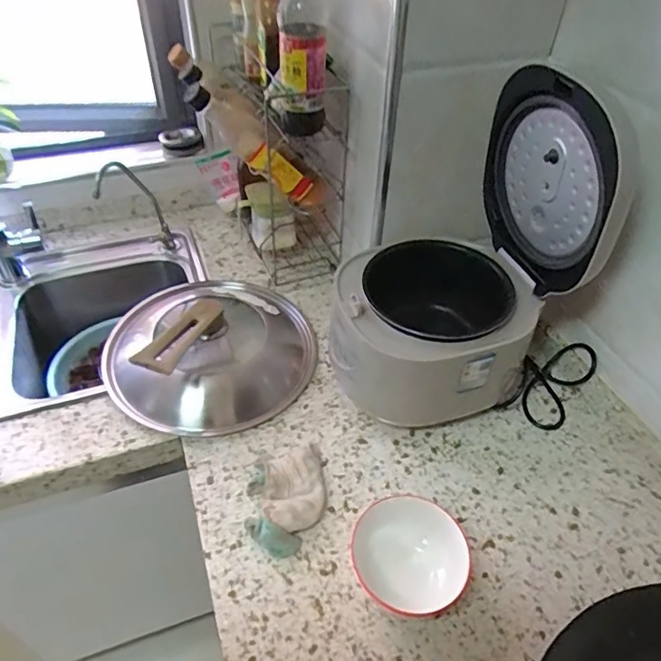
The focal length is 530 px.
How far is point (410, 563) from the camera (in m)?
0.565
